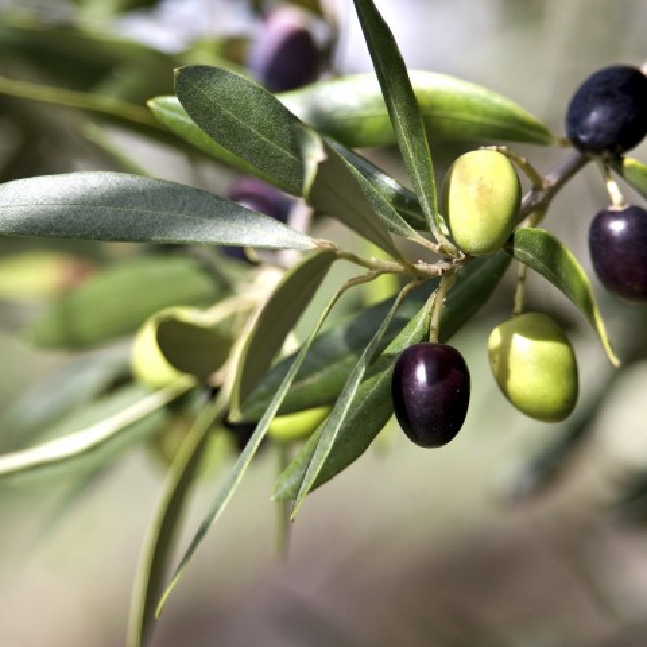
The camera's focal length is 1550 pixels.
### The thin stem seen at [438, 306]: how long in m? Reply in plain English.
It's about 0.012 m long.

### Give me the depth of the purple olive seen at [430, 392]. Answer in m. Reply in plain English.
The camera is 0.264 m from the purple olive seen at [430, 392].

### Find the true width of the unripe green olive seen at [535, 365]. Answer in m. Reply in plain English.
Something like 0.015 m.

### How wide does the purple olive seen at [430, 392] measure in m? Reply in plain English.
Something like 0.013 m.

